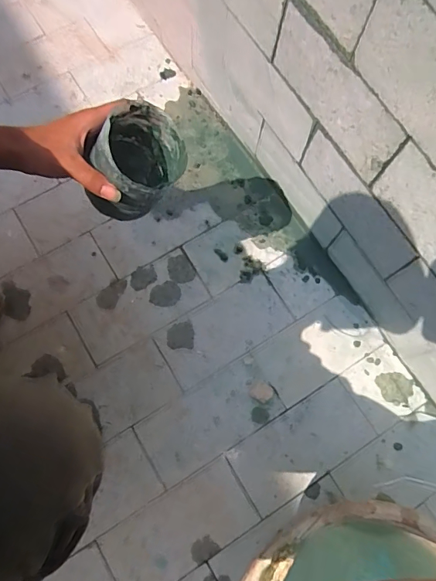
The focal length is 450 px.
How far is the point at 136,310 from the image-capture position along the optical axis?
69.3 centimetres

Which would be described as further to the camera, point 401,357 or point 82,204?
point 82,204

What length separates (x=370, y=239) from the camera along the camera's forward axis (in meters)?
0.58

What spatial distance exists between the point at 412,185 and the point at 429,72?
117 millimetres

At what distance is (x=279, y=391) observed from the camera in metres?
0.66

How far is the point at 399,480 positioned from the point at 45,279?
23.71 inches

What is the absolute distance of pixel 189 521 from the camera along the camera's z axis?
0.60 metres

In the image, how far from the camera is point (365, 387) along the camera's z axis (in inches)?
26.19

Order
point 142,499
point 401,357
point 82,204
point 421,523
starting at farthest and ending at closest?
1. point 82,204
2. point 401,357
3. point 142,499
4. point 421,523

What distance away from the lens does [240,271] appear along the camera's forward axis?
2.360 feet

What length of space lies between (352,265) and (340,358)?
0.14 meters

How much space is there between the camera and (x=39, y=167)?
0.45 meters

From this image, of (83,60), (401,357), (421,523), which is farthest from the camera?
(83,60)

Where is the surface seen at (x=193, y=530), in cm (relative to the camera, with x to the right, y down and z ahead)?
(-3.2, 31.8, 59.1)

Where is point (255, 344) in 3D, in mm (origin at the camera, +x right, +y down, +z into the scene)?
(57, 82, 681)

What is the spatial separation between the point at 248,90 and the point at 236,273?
0.902 feet

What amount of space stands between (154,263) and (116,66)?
1.310 ft

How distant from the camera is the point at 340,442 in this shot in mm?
642

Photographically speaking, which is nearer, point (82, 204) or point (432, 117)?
point (432, 117)

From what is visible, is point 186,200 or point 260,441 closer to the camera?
point 260,441

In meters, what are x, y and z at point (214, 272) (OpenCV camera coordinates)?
(-0.006, -0.029, 0.717)

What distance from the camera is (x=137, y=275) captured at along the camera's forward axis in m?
0.71

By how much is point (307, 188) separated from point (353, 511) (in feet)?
1.42
